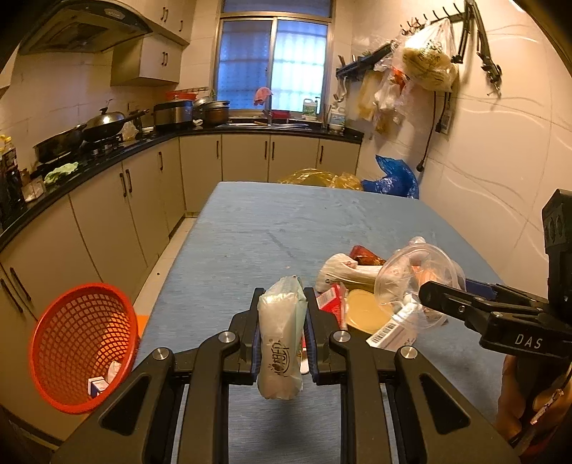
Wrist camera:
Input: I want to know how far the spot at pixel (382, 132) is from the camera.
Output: The camera is 113 centimeters from the spot at pixel (382, 132).
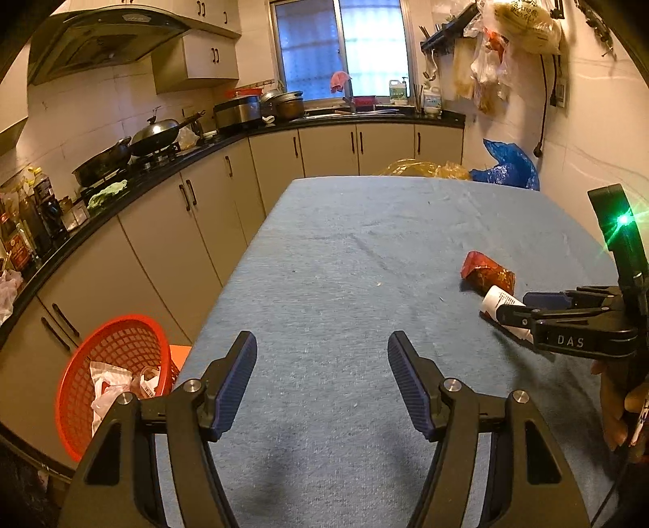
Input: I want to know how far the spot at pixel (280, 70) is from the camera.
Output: The camera is 161 centimeters from the spot at pixel (280, 70).
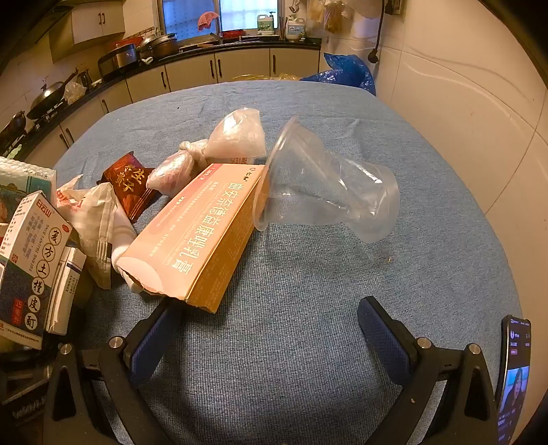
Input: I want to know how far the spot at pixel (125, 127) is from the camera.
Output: The camera is 28 centimeters from the spot at pixel (125, 127).
